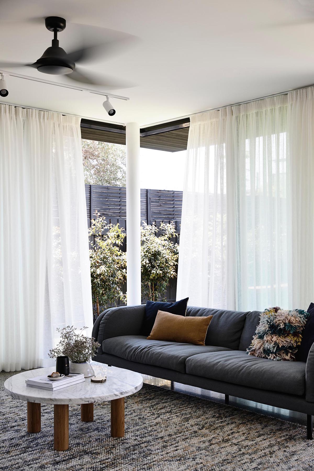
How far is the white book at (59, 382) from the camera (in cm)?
306.6
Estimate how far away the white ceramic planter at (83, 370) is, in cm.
330.5
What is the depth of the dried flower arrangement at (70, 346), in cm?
333.6
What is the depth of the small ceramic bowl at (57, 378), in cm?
304.9
